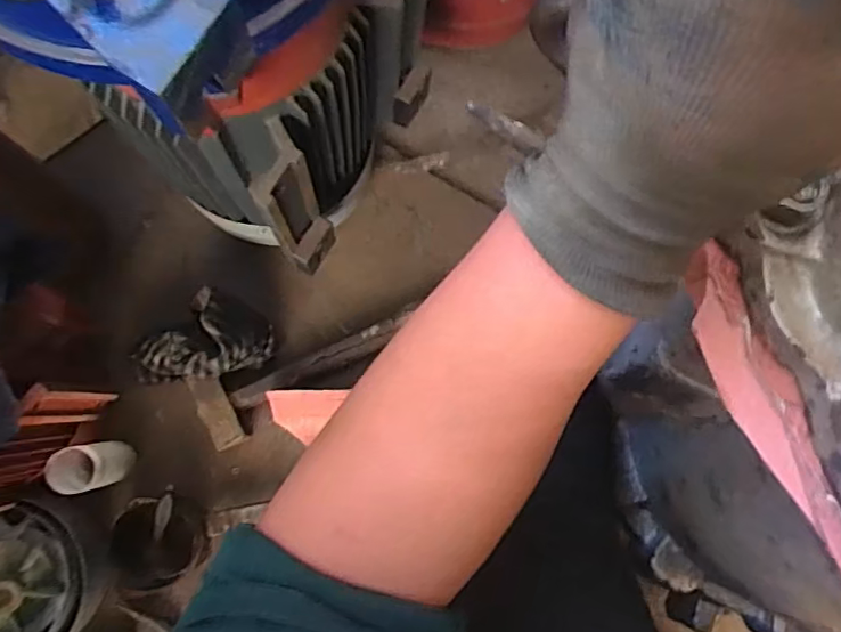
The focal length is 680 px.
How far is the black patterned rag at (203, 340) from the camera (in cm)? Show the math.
Opposite edges: (131, 356), (272, 324)
Real size ≈ 17.2 cm
Apparent size = √((272 − 131)² + (356 − 324)²) = 145 px
Depth = focal length × real size ÷ apparent size = 680 × 17.2 ÷ 145 = 80.7 cm
